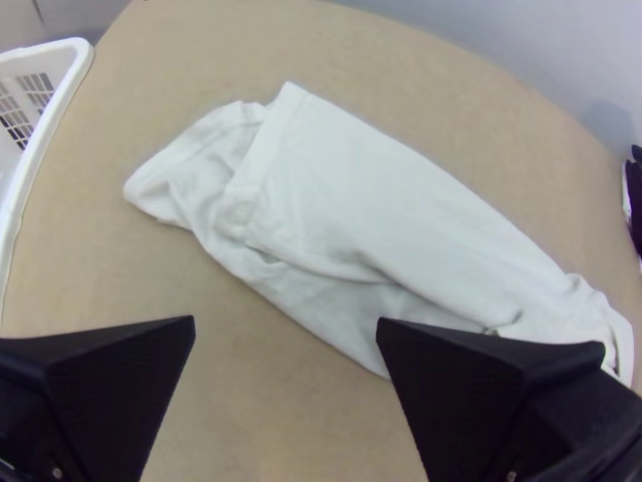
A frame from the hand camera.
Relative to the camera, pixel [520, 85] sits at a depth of fifteen inches.
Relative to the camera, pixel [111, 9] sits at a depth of fifteen inches.
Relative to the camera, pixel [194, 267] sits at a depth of eight inches.
